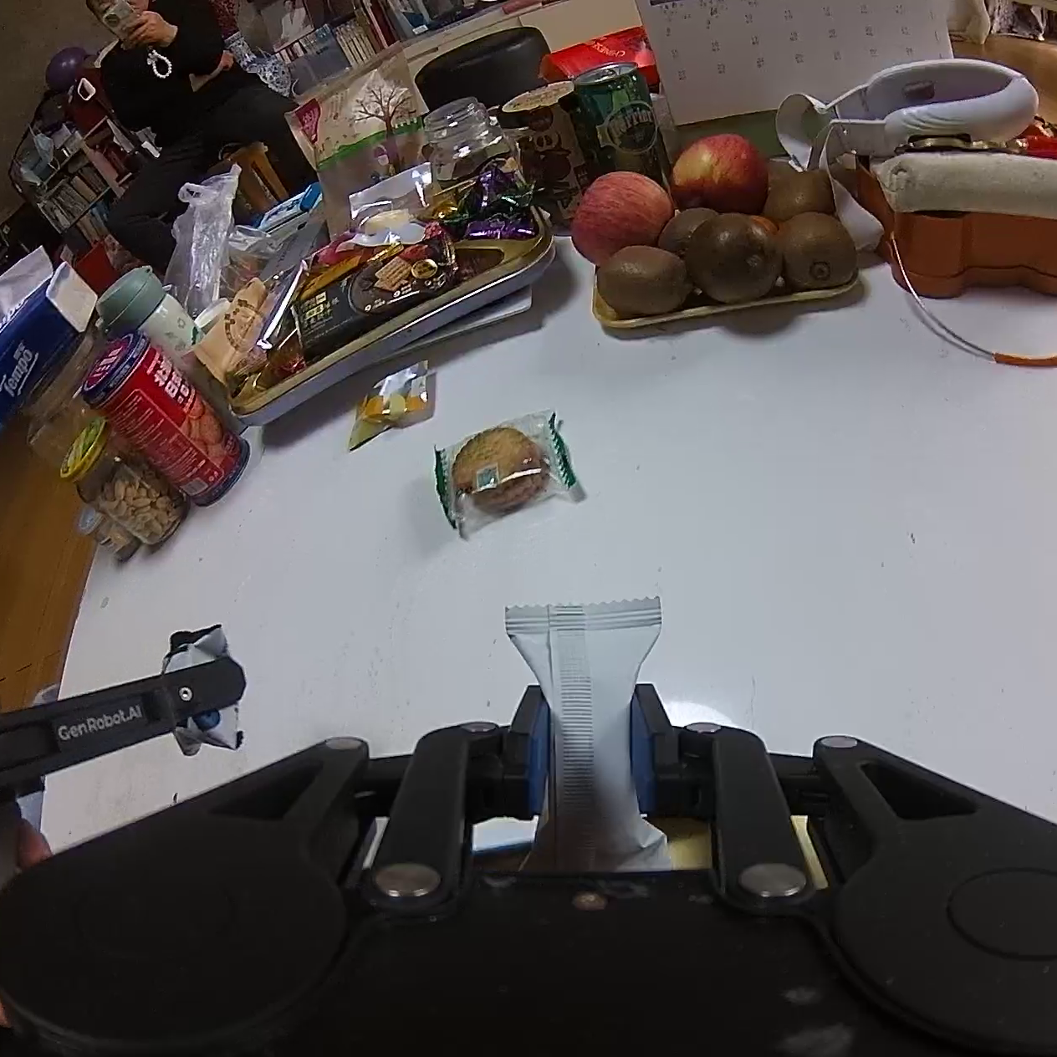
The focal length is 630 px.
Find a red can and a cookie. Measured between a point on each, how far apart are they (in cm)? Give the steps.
Red can: at (133, 386), depth: about 37.0 cm
Cookie: at (500, 466), depth: about 35.1 cm
Difference in the image plane: about 30.8 cm
Depth difference = 37.0 - 35.1 = 1.9 cm
Distance = sqrt(difference in the image plane^2 + depth difference^2) = sqrt(30.8^2 + 1.9^2) = 30.9 cm
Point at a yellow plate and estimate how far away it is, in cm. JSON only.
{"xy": [602, 311], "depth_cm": 41.6}
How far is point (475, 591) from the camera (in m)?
0.339
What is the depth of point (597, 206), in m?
0.390
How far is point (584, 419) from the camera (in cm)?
38.2
